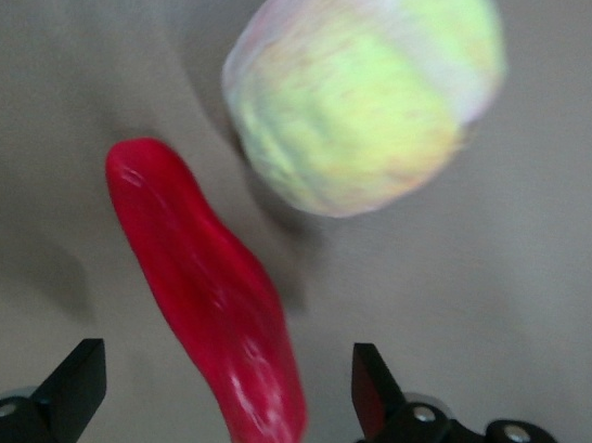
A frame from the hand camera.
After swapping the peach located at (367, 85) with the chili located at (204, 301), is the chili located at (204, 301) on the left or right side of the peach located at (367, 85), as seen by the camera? right
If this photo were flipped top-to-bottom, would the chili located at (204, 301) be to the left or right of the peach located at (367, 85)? left
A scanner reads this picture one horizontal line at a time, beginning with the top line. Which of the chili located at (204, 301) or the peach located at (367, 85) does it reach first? the peach
